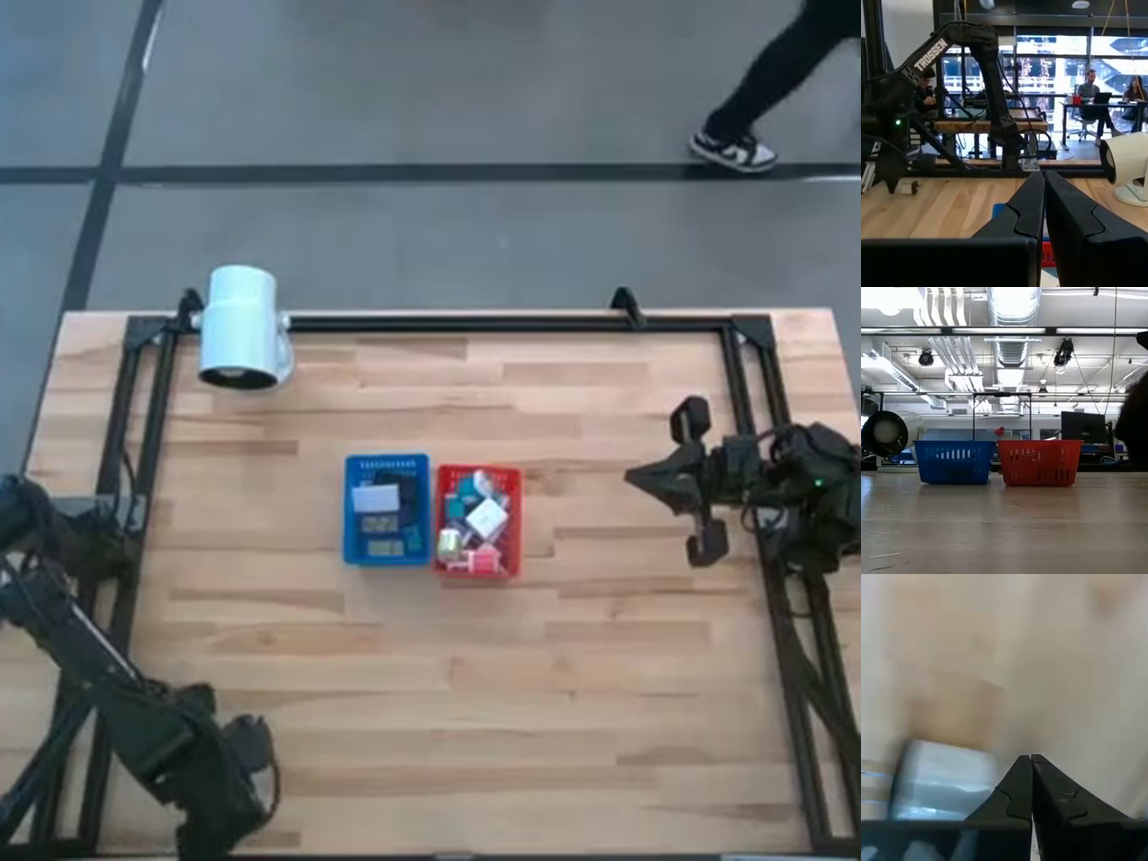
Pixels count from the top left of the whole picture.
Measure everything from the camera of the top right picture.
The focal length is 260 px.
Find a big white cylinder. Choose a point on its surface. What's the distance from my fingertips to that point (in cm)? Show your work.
Where the fingertips would meet: at (1048, 185), depth ≈ 10.9 cm
Big white cylinder: at (1141, 159), depth ≈ 56.4 cm
Ahead = object depth − fingertip depth = 56.4 − 10.9 = 45.5 cm
Right of the fingertips ≈ 24.6 cm
Down from the fingertips ≈ 2.2 cm
Distance = √(ahead² + right² + down²) = √(45.5² + 24.6² + 2.2²) = 51.8 cm
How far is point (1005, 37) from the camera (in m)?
4.087
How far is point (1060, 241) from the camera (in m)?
0.080
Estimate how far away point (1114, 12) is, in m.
4.054
